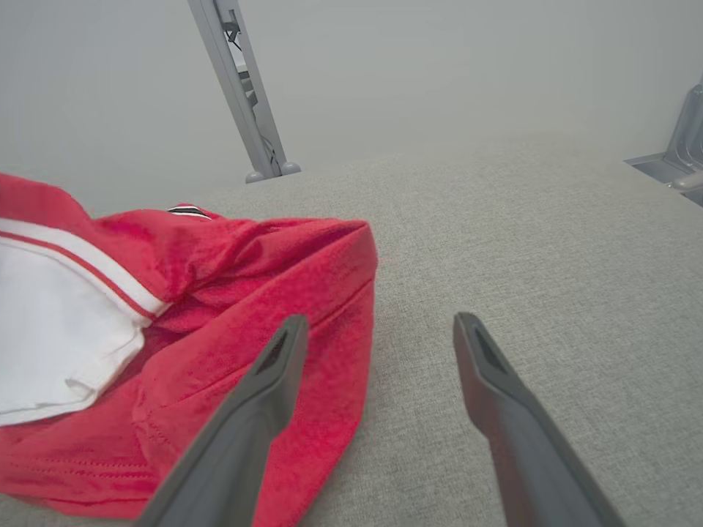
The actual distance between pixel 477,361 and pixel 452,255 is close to 17.9 centimeters.
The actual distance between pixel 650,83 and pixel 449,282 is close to 89.6 centimeters.
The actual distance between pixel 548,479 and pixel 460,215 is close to 25.4 centimeters.
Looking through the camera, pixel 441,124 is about 75.3 centimeters away.
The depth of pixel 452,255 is 25.8 centimeters.
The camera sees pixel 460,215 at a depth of 29.5 centimeters.
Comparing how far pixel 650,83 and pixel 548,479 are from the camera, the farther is pixel 650,83.
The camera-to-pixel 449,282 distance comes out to 23.8 centimeters.
